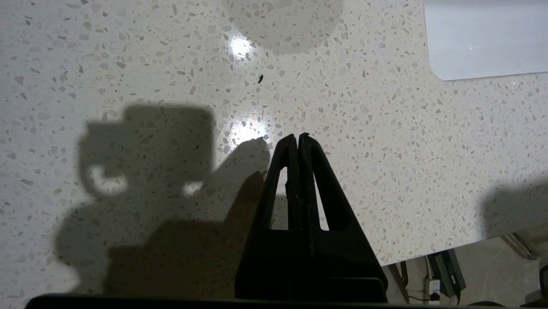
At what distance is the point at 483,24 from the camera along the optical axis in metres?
0.21

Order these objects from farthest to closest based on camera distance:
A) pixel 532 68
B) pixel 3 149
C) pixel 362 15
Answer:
pixel 532 68 > pixel 362 15 > pixel 3 149

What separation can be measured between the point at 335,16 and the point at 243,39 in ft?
0.21

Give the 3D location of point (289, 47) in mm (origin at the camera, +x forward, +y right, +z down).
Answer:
(178, 10, -71)

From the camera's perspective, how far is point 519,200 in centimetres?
22.5

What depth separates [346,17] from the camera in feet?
0.61

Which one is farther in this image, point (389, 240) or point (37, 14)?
point (389, 240)

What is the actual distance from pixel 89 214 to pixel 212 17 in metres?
0.14

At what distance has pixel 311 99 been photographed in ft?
0.60

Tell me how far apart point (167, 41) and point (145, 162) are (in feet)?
0.23

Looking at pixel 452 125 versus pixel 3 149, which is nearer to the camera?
pixel 3 149

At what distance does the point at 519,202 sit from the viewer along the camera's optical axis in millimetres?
225

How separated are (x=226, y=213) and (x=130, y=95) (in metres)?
0.09

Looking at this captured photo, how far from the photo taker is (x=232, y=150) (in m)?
0.17

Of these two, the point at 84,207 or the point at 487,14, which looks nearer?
the point at 84,207

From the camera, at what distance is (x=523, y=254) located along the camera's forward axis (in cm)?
119.9

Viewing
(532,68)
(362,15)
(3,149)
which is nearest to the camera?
(3,149)

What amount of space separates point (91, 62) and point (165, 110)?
0.05 metres

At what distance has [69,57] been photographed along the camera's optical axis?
150 mm

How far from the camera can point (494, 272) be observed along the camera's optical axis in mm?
1184

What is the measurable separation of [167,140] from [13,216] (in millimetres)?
89

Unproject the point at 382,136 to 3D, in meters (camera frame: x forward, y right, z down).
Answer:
(0.195, 0.077, -0.015)

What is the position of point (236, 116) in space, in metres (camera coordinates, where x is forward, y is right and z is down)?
(0.172, -0.023, -0.026)
